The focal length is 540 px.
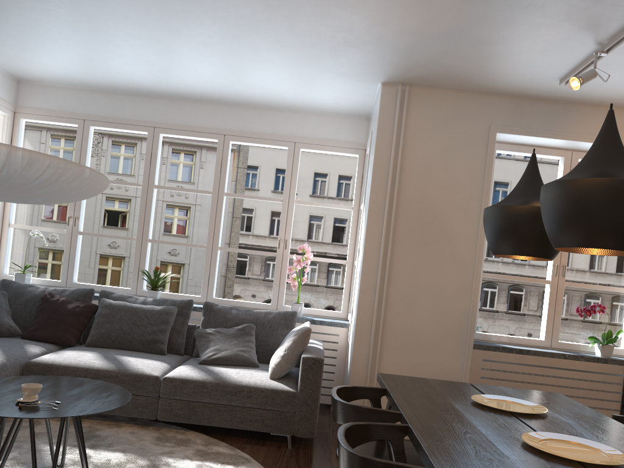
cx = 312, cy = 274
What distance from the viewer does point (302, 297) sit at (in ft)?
194

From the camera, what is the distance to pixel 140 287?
525 centimetres

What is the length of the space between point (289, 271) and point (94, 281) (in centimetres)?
6058

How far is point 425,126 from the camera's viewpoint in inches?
168

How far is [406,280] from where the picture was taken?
14.0 feet

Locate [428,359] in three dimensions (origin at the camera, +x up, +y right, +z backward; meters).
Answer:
(-0.68, 0.93, -4.27)

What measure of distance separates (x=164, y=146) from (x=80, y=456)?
2440 inches

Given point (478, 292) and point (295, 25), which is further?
point (478, 292)

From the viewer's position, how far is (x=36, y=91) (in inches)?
207

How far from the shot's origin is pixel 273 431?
12.2ft

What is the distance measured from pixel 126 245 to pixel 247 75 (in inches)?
2357

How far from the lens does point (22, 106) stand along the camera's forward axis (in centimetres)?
527

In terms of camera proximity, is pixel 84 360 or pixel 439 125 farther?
pixel 439 125

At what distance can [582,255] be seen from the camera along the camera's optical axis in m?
47.5

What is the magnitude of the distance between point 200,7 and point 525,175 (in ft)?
7.27

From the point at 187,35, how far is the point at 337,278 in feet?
180

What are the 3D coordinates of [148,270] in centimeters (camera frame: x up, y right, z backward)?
(41, -1828, -6042)

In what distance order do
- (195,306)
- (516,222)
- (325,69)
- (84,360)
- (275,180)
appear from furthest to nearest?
(275,180)
(195,306)
(325,69)
(84,360)
(516,222)

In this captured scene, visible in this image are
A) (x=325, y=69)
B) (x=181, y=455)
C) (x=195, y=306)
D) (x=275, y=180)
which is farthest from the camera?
(x=275, y=180)

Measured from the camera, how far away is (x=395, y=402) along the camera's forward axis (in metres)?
2.47

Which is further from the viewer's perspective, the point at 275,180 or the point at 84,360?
the point at 275,180

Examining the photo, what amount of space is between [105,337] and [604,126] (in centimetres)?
379

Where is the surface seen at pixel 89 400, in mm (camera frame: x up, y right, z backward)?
(-627, -1110, -2692)
